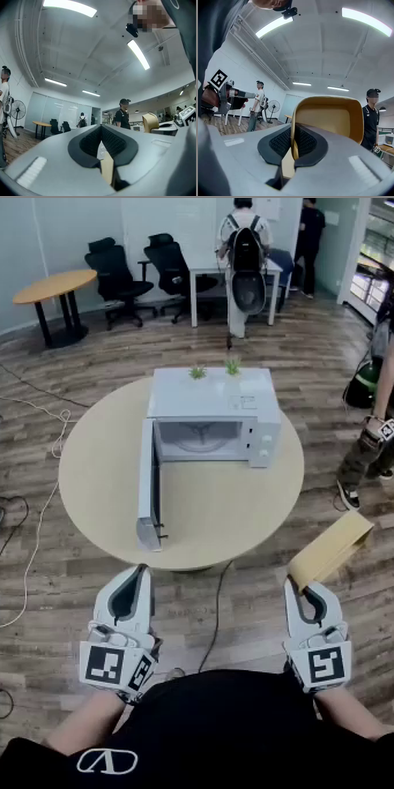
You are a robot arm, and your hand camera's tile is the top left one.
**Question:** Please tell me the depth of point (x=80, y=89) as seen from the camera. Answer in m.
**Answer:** 4.78 m, roughly.

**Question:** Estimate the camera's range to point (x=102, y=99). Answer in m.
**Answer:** Roughly 5.69 m.

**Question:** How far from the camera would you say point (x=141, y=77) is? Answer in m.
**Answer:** The camera is 2.85 m from point (x=141, y=77).

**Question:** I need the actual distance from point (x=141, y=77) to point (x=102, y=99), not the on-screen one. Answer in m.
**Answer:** My estimate is 3.87 m.

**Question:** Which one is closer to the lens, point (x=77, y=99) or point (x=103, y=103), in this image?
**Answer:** Point (x=77, y=99), by the look of it.

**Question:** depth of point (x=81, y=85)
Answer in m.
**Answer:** About 4.28 m from the camera.

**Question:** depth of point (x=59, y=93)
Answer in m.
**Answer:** Around 3.78 m.

